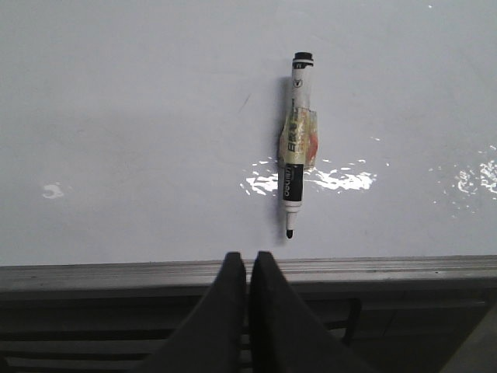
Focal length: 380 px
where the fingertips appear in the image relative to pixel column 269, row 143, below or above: Below
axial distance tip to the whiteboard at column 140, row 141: 18.4cm
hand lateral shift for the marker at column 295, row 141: Right by 3.6cm
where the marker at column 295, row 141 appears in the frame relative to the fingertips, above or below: Above
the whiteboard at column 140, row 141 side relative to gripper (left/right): Left
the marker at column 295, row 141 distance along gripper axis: 16.5cm
